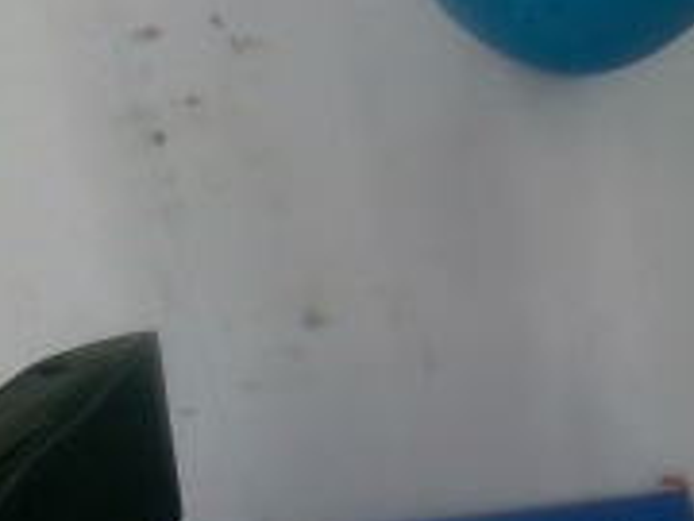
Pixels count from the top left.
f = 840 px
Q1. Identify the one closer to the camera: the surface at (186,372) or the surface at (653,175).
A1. surface at (653,175)

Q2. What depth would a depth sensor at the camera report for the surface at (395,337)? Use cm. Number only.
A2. 28.2

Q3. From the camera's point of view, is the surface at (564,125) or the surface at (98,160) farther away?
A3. surface at (98,160)

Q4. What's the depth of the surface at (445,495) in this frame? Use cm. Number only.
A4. 29.0

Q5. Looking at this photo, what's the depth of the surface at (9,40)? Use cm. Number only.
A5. 29.0

